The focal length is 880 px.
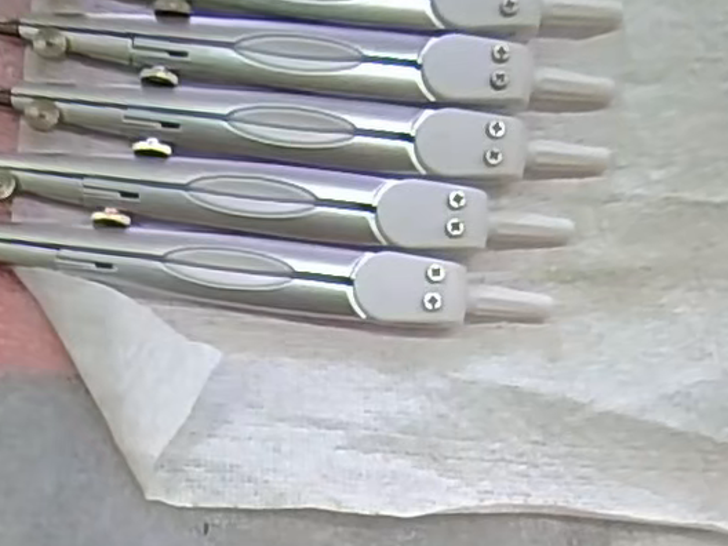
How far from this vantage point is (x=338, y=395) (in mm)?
180

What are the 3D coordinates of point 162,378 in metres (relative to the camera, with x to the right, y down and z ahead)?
(-0.038, 0.020, 0.165)

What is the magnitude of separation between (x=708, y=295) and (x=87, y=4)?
0.149 metres

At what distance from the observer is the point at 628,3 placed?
0.656 ft

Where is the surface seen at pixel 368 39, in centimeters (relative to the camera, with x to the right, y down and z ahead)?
(0.1, -5.0, 19.2)

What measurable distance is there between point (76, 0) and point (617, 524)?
160 millimetres

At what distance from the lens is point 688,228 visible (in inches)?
7.73

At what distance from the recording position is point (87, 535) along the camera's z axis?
0.153 metres

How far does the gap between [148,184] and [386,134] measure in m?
0.051

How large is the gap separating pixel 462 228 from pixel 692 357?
59 millimetres

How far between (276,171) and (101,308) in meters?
0.046

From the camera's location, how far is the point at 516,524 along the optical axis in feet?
0.590

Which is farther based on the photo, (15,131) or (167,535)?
(15,131)

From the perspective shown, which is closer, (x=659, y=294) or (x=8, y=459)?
(x=8, y=459)

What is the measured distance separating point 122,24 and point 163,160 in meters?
0.030

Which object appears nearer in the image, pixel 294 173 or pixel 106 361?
pixel 106 361

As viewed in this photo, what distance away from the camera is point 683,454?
0.620 feet

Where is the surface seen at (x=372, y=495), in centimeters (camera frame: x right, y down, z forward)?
(0.2, 4.2, 16.7)

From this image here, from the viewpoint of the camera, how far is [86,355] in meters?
0.170

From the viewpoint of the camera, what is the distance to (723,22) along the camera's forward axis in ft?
0.645

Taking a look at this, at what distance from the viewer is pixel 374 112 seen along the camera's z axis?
0.191 m
